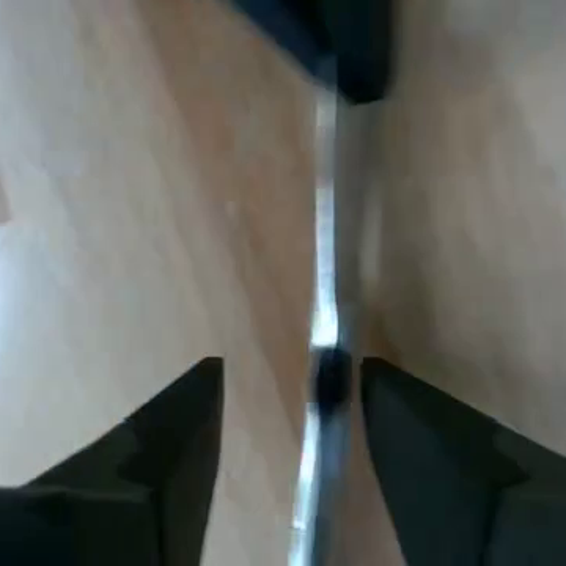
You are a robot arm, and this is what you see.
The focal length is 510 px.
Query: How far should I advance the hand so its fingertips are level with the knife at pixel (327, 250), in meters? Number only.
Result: 0.02
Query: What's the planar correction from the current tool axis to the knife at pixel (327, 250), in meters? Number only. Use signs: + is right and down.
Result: (0.01, -0.02)
